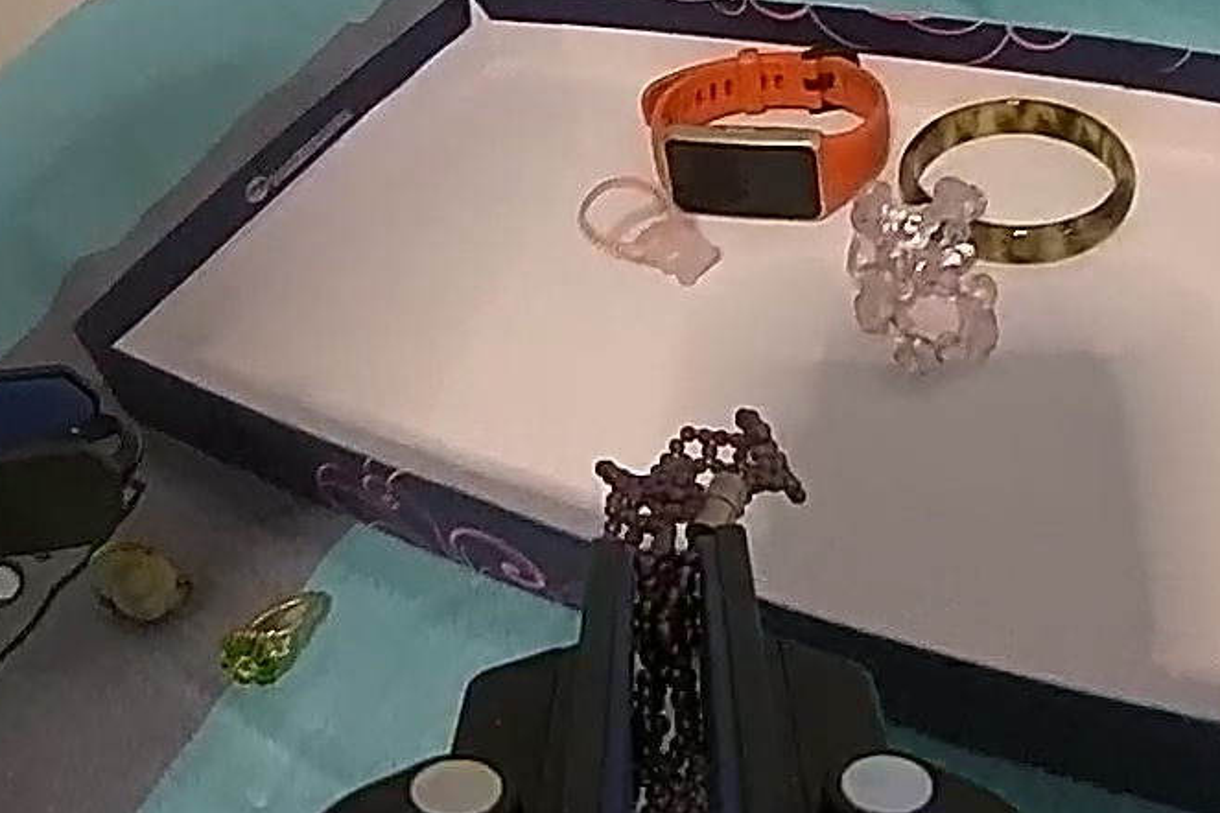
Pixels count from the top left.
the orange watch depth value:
29.0 centimetres
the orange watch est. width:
6.2 centimetres
